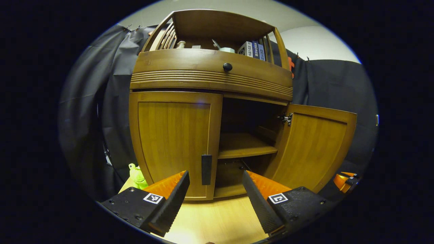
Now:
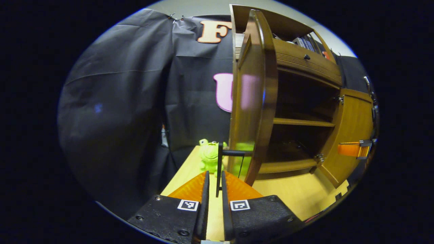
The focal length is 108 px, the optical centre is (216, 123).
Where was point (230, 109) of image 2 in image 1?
hidden
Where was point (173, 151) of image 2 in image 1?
[118, 169]
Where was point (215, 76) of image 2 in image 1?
hidden
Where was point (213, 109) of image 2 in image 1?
hidden
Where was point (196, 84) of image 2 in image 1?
[128, 105]
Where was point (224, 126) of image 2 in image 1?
hidden
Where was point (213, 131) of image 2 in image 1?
hidden
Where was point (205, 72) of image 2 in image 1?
hidden
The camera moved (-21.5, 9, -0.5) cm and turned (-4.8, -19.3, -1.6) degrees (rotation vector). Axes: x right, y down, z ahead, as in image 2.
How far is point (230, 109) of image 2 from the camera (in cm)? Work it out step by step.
In image 1: hidden, so can't triangulate
Depth ≈ 70.0 cm
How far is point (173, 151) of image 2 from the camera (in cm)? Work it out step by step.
In image 1: (118, 169)
Lens distortion: too large to triangulate
Depth ≈ 66.4 cm
